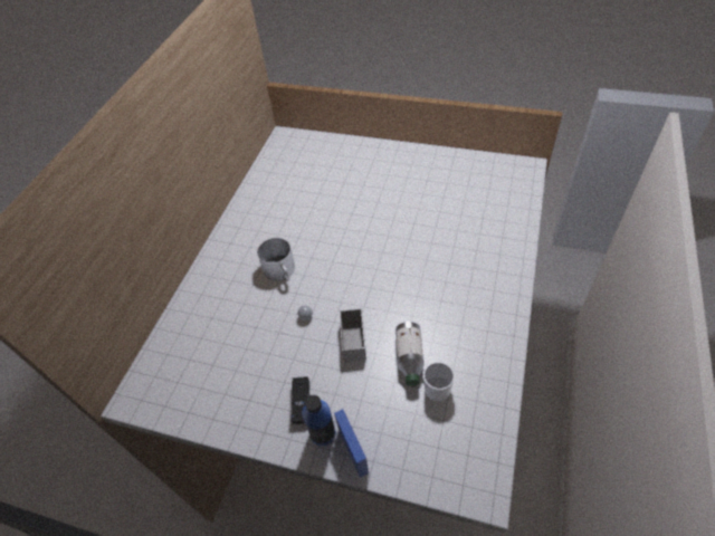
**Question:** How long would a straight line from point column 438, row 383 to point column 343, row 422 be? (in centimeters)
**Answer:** 23.7 cm

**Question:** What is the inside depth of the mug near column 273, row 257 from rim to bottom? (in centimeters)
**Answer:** 6.9 cm

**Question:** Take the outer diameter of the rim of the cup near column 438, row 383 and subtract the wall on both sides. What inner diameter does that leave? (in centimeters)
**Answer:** 5.9 cm

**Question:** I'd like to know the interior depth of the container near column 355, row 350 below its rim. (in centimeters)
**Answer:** 4.7 cm

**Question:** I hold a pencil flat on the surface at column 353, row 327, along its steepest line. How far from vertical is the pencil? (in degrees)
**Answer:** 89 deg

